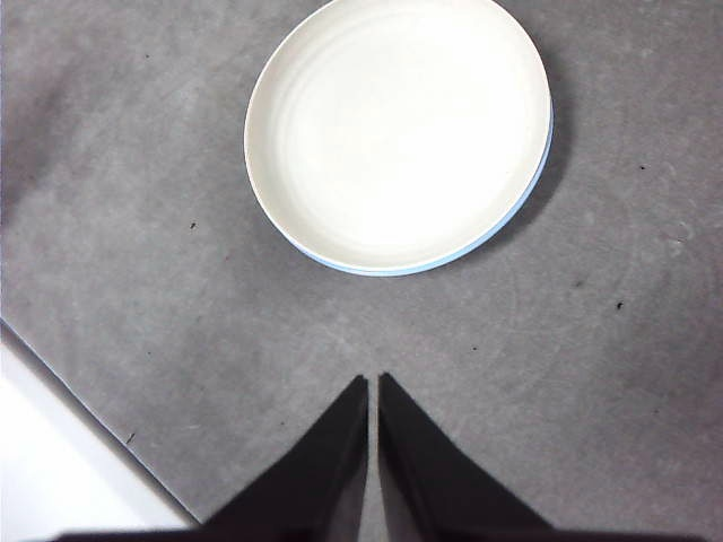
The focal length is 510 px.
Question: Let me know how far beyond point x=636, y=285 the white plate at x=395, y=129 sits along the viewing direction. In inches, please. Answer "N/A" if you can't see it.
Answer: 2.6

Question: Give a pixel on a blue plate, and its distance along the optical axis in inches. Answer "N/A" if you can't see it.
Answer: x=497, y=226, 11.8 in

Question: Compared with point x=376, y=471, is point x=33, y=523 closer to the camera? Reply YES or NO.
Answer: NO

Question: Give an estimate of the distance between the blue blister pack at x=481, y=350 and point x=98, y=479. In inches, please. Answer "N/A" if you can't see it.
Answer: N/A

